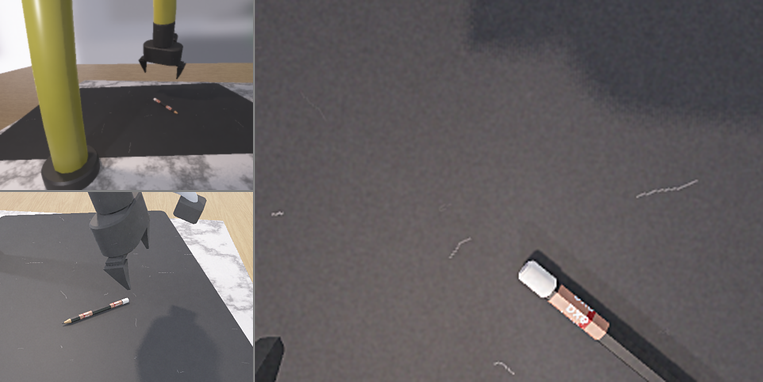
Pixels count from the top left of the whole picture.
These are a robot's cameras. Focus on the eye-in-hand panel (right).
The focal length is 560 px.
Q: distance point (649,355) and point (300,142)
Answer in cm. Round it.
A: My estimate is 14 cm.
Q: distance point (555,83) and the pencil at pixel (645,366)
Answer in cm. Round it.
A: My estimate is 10 cm.
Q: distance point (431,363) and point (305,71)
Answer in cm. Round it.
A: My estimate is 12 cm.
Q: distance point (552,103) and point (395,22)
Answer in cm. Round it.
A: My estimate is 6 cm.
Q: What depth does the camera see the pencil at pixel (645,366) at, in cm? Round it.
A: Approximately 19 cm.
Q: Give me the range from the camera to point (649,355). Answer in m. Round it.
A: Point (649,355) sits about 0.20 m away.
